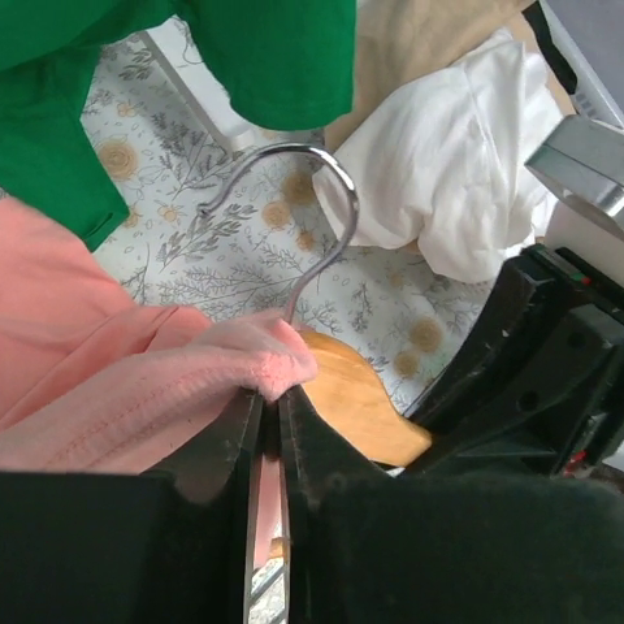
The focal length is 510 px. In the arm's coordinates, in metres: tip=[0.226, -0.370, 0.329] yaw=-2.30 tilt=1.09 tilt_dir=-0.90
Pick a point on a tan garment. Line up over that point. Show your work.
Tan garment: pixel (408, 39)
Spot straight below the gripper: (154, 403)
Gap right in the image ≈ 0.164 m
Gap up in the image ≈ 0.280 m
Image right, in the arm's axes = (cos(yaw), sin(yaw)) = (cos(-2.30), sin(-2.30)) = (-0.666, -0.746)
Image up, in the arm's axes = (-sin(yaw), cos(yaw)) = (0.746, -0.666)
Move = gap right × image right + gap up × image up = 0.164 × (-0.666, -0.746) + 0.280 × (0.746, -0.666) = (0.100, -0.309) m
Goal = tip + move = (0.226, -0.370) + (0.100, -0.309) = (0.326, -0.679) m
Distance to move = √(0.100² + (-0.309)²) = 0.325 m
Lined up before moving (within 0.02 m)? 0.325 ≥ 0.02, so no
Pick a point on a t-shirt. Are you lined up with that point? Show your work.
T-shirt: pixel (4, 96)
Spot straight below the gripper: (154, 403)
Gap right in the image ≈ -0.141 m
Gap up in the image ≈ 0.254 m
Image right, in the arm's axes = (cos(yaw), sin(yaw)) = (cos(-2.30), sin(-2.30)) = (-0.666, -0.746)
Image up, in the arm's axes = (-sin(yaw), cos(yaw)) = (0.746, -0.666)
Move = gap right × image right + gap up × image up = -0.141 × (-0.666, -0.746) + 0.254 × (0.746, -0.666) = (0.283, -0.064) m
Goal = tip + move = (0.226, -0.370) + (0.283, -0.064) = (0.509, -0.434) m
Distance to move = √(0.283² + (-0.064)²) = 0.290 m
Lined up (within 0.02 m)? 0.290 ≥ 0.02, so no
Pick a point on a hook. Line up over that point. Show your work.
Hook: pixel (206, 208)
Spot straight below the gripper: (154, 403)
Gap right in the image ≈ 0.039 m
Gap up in the image ≈ 0.185 m
Image right, in the arm's axes = (cos(yaw), sin(yaw)) = (cos(-2.30), sin(-2.30)) = (-0.666, -0.746)
Image up, in the arm's axes = (-sin(yaw), cos(yaw)) = (0.746, -0.666)
Move = gap right × image right + gap up × image up = 0.039 × (-0.666, -0.746) + 0.185 × (0.746, -0.666) = (0.112, -0.152) m
Goal = tip + move = (0.226, -0.370) + (0.112, -0.152) = (0.338, -0.522) m
Distance to move = √(0.112² + (-0.152)²) = 0.189 m
Lined up before moving (within 0.02 m)? 0.189 ≥ 0.02, so no
